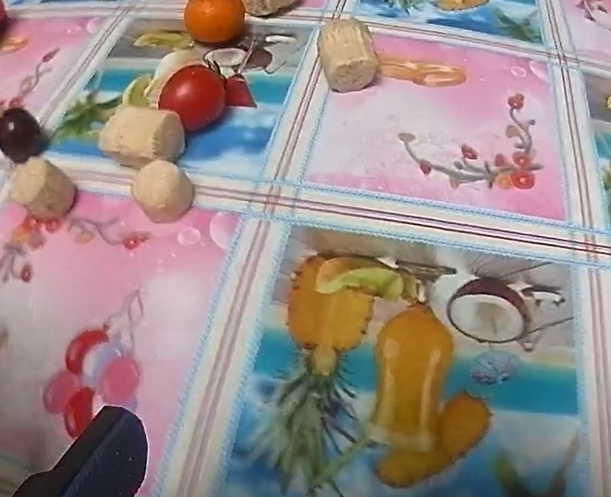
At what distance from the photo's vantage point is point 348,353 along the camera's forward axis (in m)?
0.203

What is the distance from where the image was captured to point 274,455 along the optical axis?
0.180m

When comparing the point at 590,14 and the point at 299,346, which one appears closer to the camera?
the point at 299,346

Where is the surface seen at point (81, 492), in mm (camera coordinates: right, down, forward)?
(-38, 40, 83)

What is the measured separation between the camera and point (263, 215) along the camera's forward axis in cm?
24.2

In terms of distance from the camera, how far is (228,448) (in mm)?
182

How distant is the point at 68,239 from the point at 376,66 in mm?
171

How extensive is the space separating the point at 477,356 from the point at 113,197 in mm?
171

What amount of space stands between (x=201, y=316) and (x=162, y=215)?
49 mm

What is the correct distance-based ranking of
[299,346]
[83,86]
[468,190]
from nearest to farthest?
[299,346], [468,190], [83,86]

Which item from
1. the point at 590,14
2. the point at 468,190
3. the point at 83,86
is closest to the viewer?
the point at 468,190

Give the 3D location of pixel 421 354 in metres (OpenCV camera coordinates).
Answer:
(0.042, 0.039, 0.201)

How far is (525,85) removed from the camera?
29.2 centimetres

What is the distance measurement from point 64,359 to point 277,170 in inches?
4.88

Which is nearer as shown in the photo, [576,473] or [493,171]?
[576,473]

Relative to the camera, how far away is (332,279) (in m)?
0.221

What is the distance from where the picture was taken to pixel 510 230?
234mm

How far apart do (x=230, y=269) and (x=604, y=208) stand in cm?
17.2

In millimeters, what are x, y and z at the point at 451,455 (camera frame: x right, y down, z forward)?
(47, 69, 177)

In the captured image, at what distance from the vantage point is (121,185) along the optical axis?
25.4 cm

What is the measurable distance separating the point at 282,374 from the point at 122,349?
0.062 metres

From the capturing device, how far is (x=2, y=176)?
0.862 ft
